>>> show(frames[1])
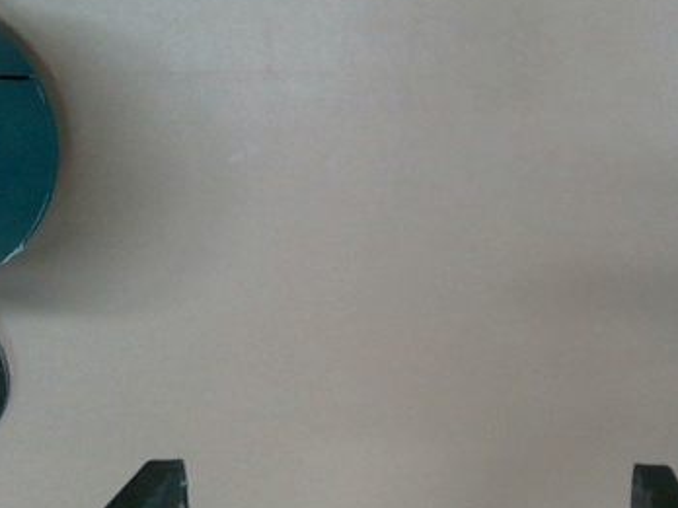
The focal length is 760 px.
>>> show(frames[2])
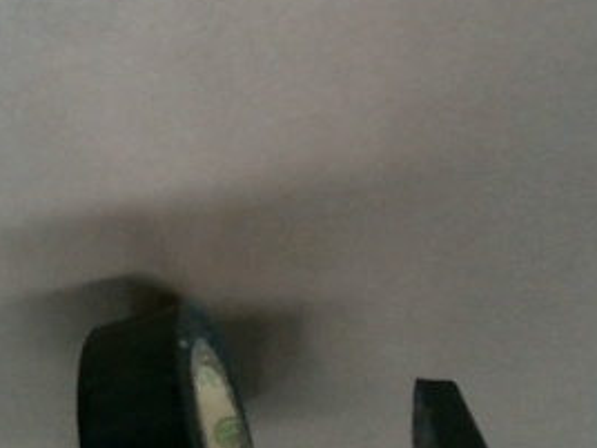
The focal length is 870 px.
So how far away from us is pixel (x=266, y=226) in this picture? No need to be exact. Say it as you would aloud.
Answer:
Seventeen centimetres.
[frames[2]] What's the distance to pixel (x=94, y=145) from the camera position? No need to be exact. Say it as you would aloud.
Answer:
Sixteen centimetres.
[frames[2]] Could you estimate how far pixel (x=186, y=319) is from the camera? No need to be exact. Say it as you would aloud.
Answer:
Sixteen centimetres.
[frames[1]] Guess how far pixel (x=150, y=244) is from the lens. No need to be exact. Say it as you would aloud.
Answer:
Sixty-five centimetres.
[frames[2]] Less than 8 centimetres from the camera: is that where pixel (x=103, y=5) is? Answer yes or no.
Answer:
No.
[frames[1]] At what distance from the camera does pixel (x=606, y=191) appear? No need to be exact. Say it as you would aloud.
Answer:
Fifty-eight centimetres.
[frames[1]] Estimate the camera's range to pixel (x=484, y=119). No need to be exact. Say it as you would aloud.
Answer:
Fifty-eight centimetres.
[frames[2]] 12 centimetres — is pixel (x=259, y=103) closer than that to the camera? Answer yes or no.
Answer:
No.
